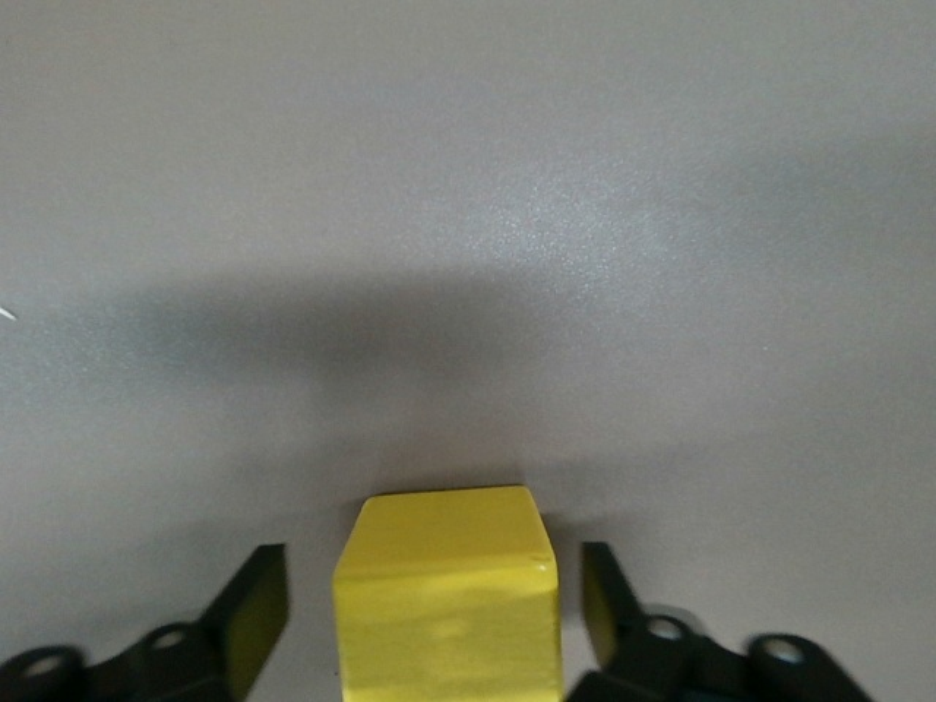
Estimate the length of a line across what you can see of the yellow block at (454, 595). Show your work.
Physical size ≈ 4.9 cm
Opposite edges: (335, 600), (557, 592)
Apparent size = √((557 − 335)² + (600 − 592)²) = 222 px
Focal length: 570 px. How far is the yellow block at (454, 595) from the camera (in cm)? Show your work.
Distance = focal length × physical size ÷ apparent size = 570 × 4.9 ÷ 222 = 12.6 cm
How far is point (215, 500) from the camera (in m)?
0.169
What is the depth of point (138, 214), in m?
0.159
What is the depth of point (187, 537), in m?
0.170
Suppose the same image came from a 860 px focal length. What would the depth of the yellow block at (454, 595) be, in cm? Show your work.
Distance = focal length × physical size ÷ apparent size = 860 × 4.9 ÷ 222 = 19.0 cm
